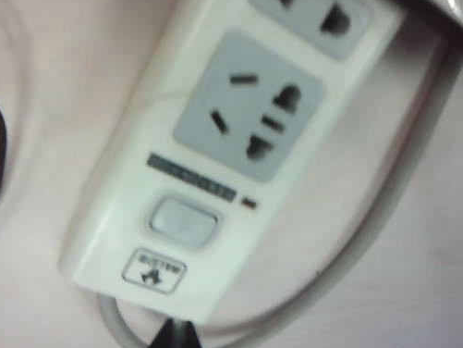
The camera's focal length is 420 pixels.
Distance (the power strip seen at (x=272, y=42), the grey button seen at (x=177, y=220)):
5.9 cm
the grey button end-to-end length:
2.0 cm
